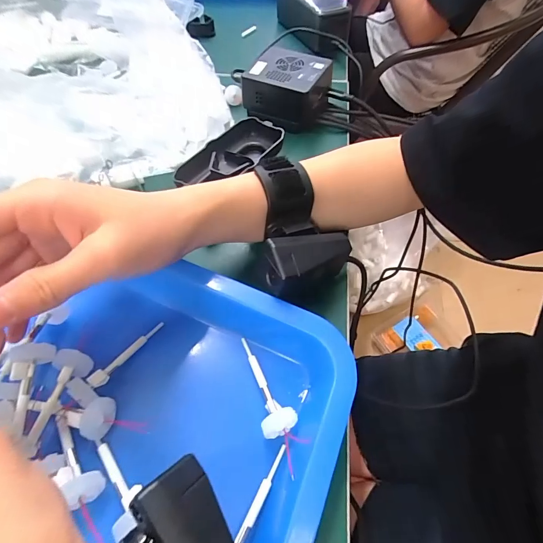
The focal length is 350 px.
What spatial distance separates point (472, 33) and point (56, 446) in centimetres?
92.6

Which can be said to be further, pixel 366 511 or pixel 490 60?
pixel 490 60

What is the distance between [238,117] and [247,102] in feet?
0.076

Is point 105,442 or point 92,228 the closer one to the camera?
point 92,228

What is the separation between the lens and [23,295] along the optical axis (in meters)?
0.160

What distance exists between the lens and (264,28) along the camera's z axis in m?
0.506

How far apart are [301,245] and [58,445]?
17.8 centimetres

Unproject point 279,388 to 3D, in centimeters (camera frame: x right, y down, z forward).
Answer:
(0.6, 7.4, 22.6)

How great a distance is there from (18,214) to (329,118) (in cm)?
31.0

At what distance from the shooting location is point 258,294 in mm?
227

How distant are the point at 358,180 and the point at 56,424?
24.9 cm

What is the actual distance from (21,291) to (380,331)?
3.070 feet

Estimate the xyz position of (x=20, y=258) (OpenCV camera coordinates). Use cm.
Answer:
(-13.2, -0.8, 19.0)

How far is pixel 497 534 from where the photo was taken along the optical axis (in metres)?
0.317

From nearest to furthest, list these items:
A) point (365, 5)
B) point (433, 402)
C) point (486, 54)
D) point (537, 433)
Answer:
point (537, 433), point (433, 402), point (486, 54), point (365, 5)

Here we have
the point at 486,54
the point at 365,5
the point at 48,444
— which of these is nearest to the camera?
the point at 48,444

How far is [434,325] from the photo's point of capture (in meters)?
1.011

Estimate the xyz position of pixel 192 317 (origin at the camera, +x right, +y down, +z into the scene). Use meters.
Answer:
(-0.054, 0.031, 0.247)

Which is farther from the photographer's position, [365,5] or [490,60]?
[365,5]

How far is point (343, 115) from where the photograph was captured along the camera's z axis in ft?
1.238

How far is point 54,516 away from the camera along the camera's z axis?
0.118m

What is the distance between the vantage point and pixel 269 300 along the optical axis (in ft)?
0.739

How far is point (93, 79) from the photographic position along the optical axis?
1.467 ft
